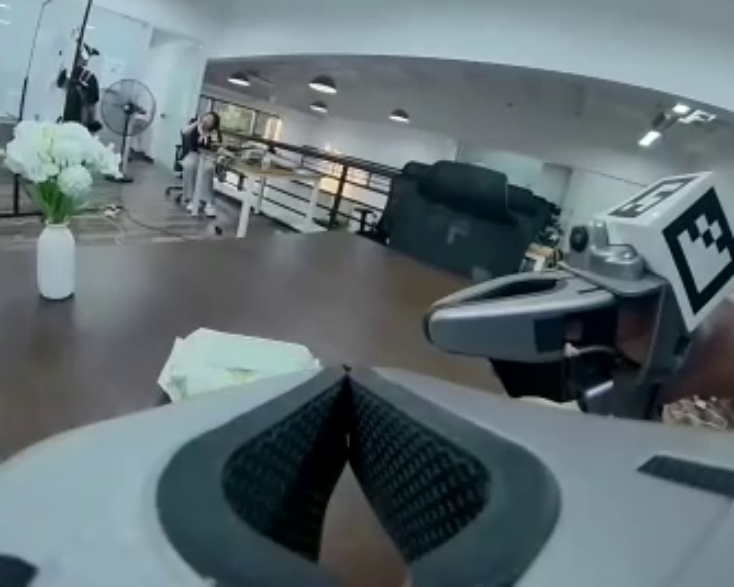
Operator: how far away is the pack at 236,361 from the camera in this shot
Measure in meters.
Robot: 0.39 m
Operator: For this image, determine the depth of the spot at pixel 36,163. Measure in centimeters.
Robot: 29 cm
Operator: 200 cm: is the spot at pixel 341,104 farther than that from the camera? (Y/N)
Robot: Y
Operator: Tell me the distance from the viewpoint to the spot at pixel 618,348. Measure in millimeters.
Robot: 177 mm
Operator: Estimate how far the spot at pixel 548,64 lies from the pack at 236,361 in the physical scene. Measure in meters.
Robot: 3.03 m
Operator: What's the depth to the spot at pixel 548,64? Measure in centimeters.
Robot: 210 cm
